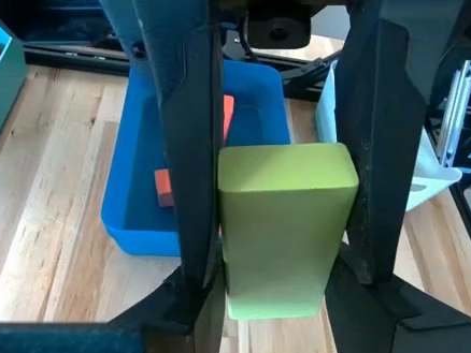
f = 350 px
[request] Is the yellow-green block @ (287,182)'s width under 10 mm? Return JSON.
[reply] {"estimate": false}
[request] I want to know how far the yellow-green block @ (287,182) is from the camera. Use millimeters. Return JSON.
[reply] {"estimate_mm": 76}
